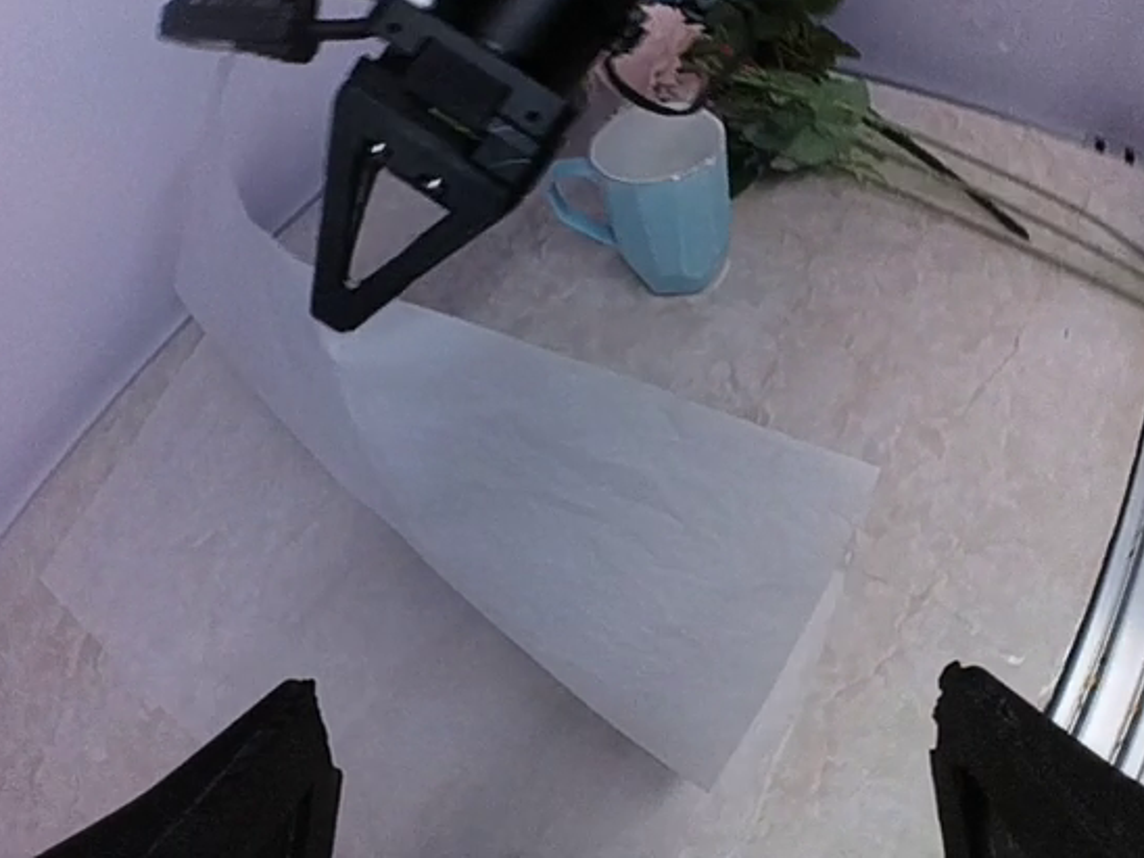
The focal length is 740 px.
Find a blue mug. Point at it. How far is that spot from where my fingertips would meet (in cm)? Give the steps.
Where the fingertips would meet: at (630, 723), depth: about 9.4 cm
Blue mug: at (660, 201), depth: about 42.3 cm
Ahead = object depth - fingertip depth = 42.3 - 9.4 = 32.9 cm
Right of the fingertips: about 2.1 cm
Down from the fingertips: about -14.2 cm
Total distance = sqrt(ahead^2 + right^2 + down^2) = sqrt(32.9^2 + 2.1^2 + (-14.2)^2) = 35.9 cm
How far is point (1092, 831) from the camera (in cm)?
5.2
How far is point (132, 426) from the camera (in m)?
0.53
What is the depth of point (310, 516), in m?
0.45
